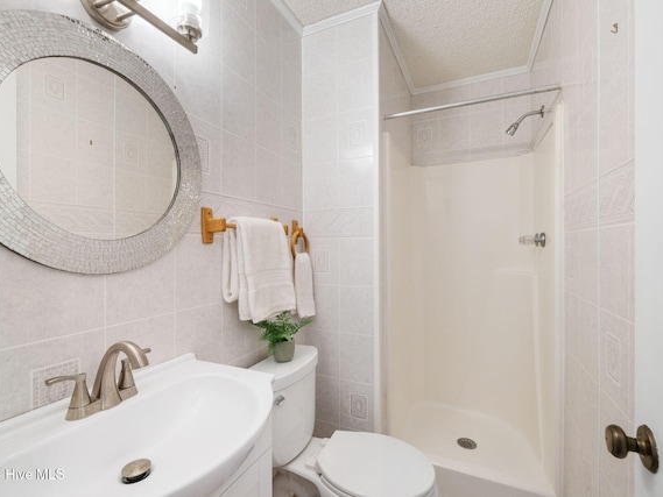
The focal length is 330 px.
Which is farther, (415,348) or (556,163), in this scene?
(415,348)

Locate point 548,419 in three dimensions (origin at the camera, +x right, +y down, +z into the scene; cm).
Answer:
(103, 82, 158)

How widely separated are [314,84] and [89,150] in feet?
3.91

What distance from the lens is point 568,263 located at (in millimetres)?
1235

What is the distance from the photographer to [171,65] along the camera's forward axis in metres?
1.02

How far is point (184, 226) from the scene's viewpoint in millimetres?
1039

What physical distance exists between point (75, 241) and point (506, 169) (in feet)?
7.40

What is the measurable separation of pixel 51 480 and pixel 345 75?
5.75 feet

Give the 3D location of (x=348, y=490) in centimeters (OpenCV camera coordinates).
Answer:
(6, 78, 106)

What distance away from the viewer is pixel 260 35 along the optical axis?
56.0 inches

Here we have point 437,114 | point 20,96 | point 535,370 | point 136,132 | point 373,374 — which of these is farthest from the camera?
point 437,114

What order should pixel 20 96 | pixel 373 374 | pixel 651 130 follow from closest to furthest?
pixel 651 130 < pixel 20 96 < pixel 373 374

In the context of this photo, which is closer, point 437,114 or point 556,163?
point 556,163

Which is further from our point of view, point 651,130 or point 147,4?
point 147,4

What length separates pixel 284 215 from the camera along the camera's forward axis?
1.57 metres

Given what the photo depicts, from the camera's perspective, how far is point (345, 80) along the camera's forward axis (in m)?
1.63

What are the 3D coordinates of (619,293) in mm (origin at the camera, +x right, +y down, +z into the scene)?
(687, 108, 790)

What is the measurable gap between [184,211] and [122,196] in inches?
7.2

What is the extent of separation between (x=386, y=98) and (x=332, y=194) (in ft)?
1.92

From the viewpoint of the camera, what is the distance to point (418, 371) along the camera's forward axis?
7.47 feet

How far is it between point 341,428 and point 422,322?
100 cm

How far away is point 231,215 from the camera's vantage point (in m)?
1.24

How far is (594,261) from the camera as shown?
95cm
